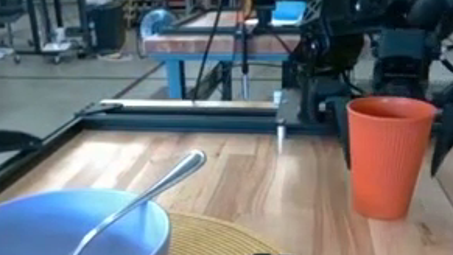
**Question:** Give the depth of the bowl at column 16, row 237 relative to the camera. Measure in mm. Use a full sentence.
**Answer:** The z-distance from the camera to the bowl at column 16, row 237 is 395 millimetres.

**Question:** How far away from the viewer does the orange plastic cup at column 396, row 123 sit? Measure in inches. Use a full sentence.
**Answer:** In camera coordinates, the orange plastic cup at column 396, row 123 has a depth of 18.8 inches.

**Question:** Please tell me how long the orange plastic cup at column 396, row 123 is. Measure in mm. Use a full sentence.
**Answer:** The object referred to as the orange plastic cup at column 396, row 123 is roughly 127 millimetres long.

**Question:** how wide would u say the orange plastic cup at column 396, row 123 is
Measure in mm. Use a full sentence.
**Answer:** To fit around the orange plastic cup at column 396, row 123, the fingers should spread 70 millimetres.

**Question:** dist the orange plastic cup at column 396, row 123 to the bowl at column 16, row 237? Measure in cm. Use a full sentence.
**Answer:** Measured in 3D, the distance from the orange plastic cup at column 396, row 123 to the bowl at column 16, row 237 is 34.9 centimetres.

